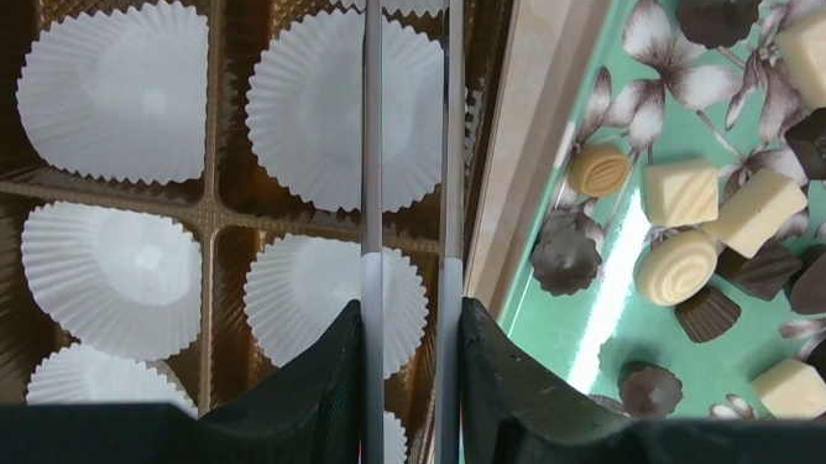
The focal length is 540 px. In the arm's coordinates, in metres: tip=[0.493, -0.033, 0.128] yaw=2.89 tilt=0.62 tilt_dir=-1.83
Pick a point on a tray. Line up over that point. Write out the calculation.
Tray: pixel (585, 332)
Going straight down, the gripper lands at: (414, 256)
Error right in the image ≈ 0.083 m
Error up in the image ≈ -0.051 m
Image right, in the arm's axes = (cos(yaw), sin(yaw)) = (cos(2.89), sin(2.89)) = (-0.969, 0.249)
Image up, in the arm's axes = (-sin(yaw), cos(yaw)) = (-0.249, -0.969)
Move = error right × image right + error up × image up = 0.083 × (-0.969, 0.249) + (-0.051) × (-0.249, -0.969) = (-0.068, 0.070) m
Target = tip + move = (0.493, -0.033) + (-0.068, 0.070) = (0.425, 0.037) m
Distance to move = √((-0.068)² + 0.070²) = 0.098 m
Lined up before moving (within 0.02 m)? 0.098 ≥ 0.02, so no
